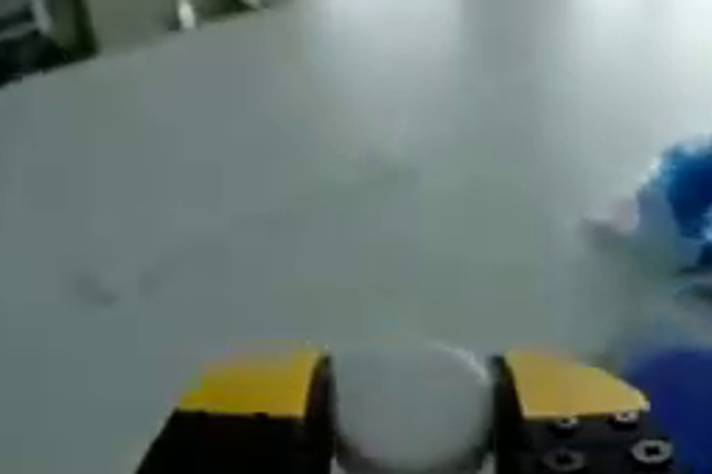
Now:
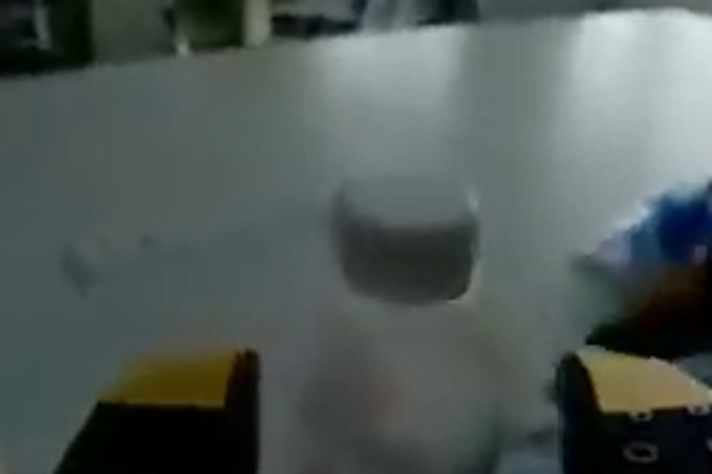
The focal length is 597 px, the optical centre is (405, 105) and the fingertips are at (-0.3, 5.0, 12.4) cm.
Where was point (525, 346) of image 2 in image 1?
[544, 324]
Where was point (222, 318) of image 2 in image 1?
[256, 318]
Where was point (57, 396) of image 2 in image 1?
[104, 424]
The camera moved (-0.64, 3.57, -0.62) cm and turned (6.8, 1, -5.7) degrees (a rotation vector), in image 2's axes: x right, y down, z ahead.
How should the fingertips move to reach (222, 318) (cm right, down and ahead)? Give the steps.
In image 1: (256, 318)
Lens distortion: large, but it has little effect on this depth
Without the rotation = (256, 318) rotated by (-6.8, -1, 5.7) degrees = (212, 385)
Disparity in y = 385 - 318 = 67 px
Pixels from centre = 385 - 105 = 280 px
Depth = (focal length * move down - pixels from centre * move ahead) / disparity = (597 * 3.57 - 280 * (-0.62)) / 67 = (2131.29 - (-173.6)) / 67 = 2304.89 / 67 = 34.4 cm
Right of the camera ~ -11.4 cm
Down from the camera ~ 13.3 cm
Offset = (right, down, depth) - fingertips = (-11.4, 13.3, 34.4) - (-0.3, 5.0, 12.4) = (-11.1, 8.3, 22.0) cm
If I closed now, would that point be between the fingertips? no
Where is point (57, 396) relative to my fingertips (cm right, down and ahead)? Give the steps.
In image 1: (104, 424)
Lens distortion: large, but it has little effect on this depth
Without the rotation = (104, 424) rotated by (-6.8, -1, 5.7) degrees = (32, 490)
Disparity in y = 490 - 396 = 94 px
Pixels from centre = 490 - 105 = 385 px
Depth = (focal length * move down - pixels from centre * move ahead) / disparity = (597 * 3.57 - 385 * (-0.62)) / 94 = (2131.29 - (-238.7)) / 94 = 2369.99 / 94 = 25.2 cm
Right of the camera ~ -18.7 cm
Down from the camera ~ 15.7 cm
Offset = (right, down, depth) - fingertips = (-18.7, 15.7, 25.2) - (-0.3, 5.0, 12.4) = (-18.4, 10.7, 12.8) cm
If I closed now, would that point be between the fingertips? no
